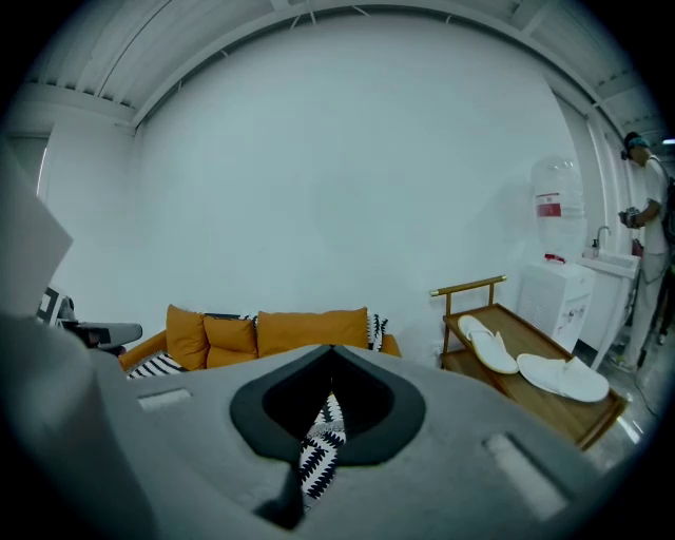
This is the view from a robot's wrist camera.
d(pixel (218, 220), pixel (200, 314)) (centimetres) = 56.3
pixel (200, 314) distance to camera (centimetres) = 76.4
true distance pixel (231, 257) to pixel (394, 345) (centimetres) = 93.8
